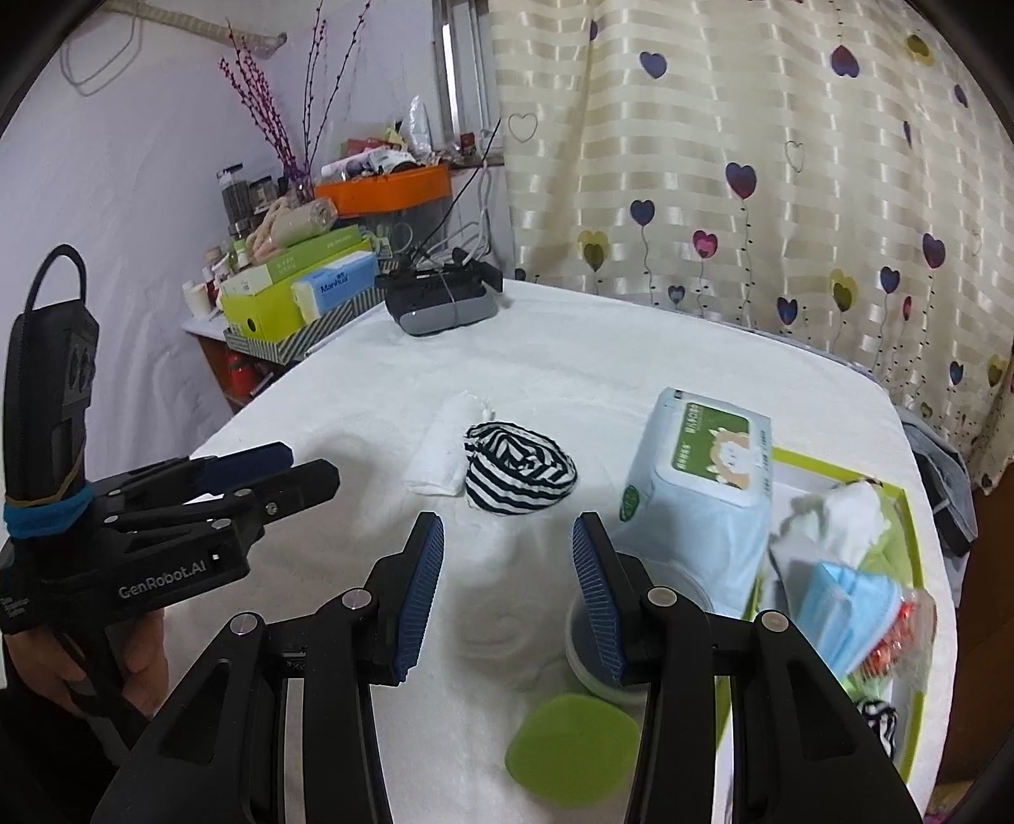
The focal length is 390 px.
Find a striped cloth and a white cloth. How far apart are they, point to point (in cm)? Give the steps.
Striped cloth: at (519, 470), depth ≈ 25.9 cm
White cloth: at (438, 468), depth ≈ 28.2 cm
Gap in the image plane ≈ 5.8 cm
Depth gap = 28.2 − 25.9 = 2.3 cm
Total distance = √(gap in the image plane² + depth gap²) = √(5.8² + 2.3²) = 6.2 cm
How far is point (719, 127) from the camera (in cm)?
42.2
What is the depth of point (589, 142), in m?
0.51
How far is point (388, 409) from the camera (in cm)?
37.3
